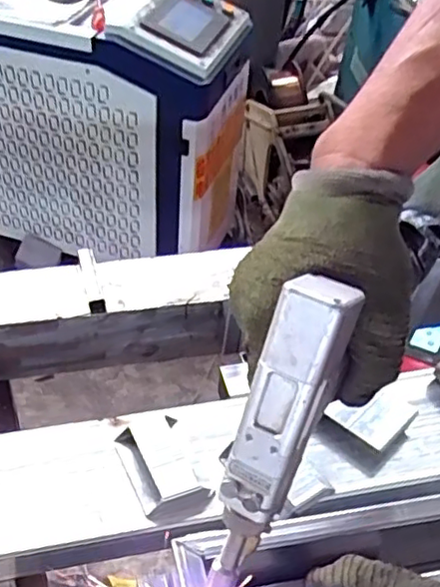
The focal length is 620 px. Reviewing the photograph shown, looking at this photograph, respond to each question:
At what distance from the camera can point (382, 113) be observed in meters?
0.359

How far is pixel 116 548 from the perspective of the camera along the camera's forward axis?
0.581 m

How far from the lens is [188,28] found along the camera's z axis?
4.972ft

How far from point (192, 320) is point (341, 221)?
468 millimetres

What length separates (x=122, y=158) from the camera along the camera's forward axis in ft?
5.301

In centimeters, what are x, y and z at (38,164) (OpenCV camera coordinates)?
(-49.0, -33.8, 169.5)

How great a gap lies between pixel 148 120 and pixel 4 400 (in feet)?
3.081

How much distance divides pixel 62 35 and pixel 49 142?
269mm

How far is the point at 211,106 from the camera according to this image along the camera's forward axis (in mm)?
1515

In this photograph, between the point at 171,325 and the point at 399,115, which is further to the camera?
the point at 171,325

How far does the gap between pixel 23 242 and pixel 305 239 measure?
1.643 m

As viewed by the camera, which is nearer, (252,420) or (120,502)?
(252,420)

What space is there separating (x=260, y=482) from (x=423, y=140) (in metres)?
0.207

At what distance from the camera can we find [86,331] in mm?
761

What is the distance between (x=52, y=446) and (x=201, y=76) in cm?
105.3

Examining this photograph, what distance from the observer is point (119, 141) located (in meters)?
1.582

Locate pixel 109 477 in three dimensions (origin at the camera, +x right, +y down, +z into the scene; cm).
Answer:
(-11.5, 19.2, 61.8)

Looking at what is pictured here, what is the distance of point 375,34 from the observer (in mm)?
2057

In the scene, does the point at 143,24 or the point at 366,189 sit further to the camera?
the point at 143,24

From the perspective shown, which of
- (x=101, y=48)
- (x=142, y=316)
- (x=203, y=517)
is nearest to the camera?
(x=203, y=517)

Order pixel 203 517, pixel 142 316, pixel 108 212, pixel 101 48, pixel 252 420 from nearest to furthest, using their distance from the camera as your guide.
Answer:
1. pixel 252 420
2. pixel 203 517
3. pixel 142 316
4. pixel 101 48
5. pixel 108 212

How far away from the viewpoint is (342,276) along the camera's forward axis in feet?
1.111

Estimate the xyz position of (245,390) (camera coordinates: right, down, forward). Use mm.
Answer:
(30, 117, 731)
